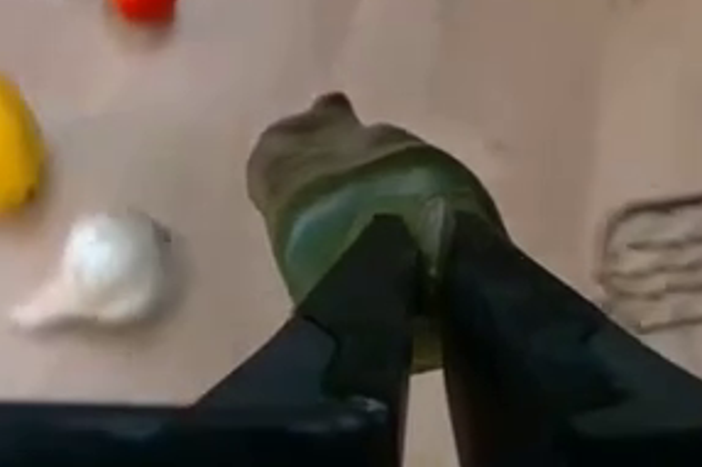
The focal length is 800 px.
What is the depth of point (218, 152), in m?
0.369
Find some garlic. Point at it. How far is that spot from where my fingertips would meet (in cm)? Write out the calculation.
Where the fingertips would meet: at (408, 257), depth ~ 11.0 cm
Garlic: at (106, 270), depth ~ 29.1 cm
Forward = object depth - fingertip depth = 29.1 - 11.0 = 18.1 cm
Right of the fingertips ~ -9.4 cm
Down from the fingertips ~ 3.7 cm
Distance = sqrt(forward**2 + right**2 + down**2) = sqrt(18.1**2 + (-9.4)**2 + 3.7**2) = 20.7 cm
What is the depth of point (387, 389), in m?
0.061
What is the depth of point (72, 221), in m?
0.340
